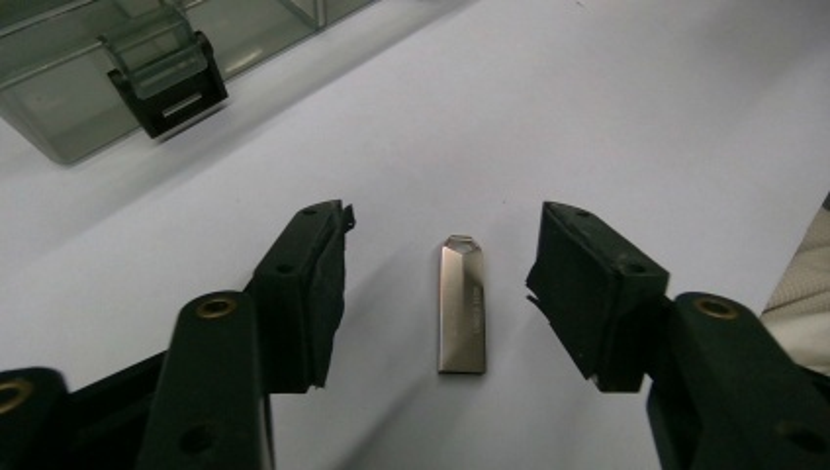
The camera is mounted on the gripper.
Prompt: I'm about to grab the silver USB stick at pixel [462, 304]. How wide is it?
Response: 0.5 inches

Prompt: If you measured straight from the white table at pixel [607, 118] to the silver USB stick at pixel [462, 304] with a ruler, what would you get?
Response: 3.8 inches

